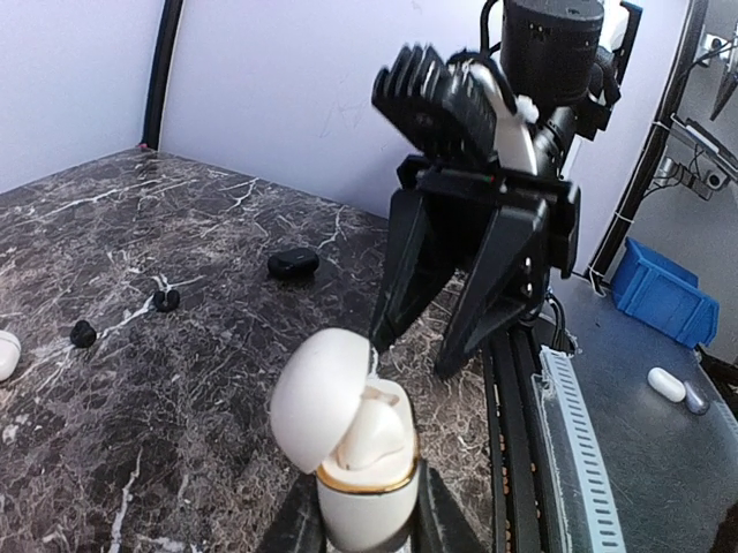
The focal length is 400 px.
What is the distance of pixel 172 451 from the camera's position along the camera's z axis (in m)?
0.221

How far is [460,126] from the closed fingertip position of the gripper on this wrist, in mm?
116

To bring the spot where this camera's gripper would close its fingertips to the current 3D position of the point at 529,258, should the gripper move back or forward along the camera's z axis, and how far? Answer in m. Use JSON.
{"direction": "forward", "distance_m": 0.077}

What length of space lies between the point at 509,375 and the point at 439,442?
141mm

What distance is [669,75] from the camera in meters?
0.526

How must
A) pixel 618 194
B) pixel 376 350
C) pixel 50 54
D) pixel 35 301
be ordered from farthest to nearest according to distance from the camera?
pixel 618 194, pixel 50 54, pixel 35 301, pixel 376 350

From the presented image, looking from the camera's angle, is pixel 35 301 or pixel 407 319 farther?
pixel 35 301

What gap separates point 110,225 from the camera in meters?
0.430

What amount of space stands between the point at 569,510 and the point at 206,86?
0.908 meters

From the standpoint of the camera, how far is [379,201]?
76.8 cm

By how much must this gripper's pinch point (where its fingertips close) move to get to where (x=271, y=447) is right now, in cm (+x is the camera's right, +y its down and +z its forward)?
(-6.3, 6.2, 15.8)

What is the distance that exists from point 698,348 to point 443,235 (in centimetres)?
75.6

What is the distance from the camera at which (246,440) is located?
0.814 ft

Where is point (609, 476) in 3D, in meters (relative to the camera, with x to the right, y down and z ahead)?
(0.231, 0.184, 0.284)

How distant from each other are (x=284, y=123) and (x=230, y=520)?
76.5 centimetres

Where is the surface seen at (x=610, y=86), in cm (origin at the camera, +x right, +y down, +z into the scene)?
(18.1, -13.8, 22.2)

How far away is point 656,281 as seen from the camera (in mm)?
587

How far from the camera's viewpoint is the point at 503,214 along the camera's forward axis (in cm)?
16.7

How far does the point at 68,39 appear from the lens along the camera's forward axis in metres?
0.451

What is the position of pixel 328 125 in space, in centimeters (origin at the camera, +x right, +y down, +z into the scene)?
(-6.1, -29.5, 72.2)

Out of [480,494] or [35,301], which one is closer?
[480,494]

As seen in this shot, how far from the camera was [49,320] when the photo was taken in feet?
0.888

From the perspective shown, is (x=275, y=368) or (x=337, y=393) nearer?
(x=337, y=393)

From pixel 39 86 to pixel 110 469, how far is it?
61.2 cm

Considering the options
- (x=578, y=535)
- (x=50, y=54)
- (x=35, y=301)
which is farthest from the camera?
(x=50, y=54)

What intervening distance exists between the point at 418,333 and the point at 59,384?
1.121 ft

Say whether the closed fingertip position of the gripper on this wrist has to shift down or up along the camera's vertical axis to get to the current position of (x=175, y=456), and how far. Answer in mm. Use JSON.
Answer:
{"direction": "down", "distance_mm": 61}
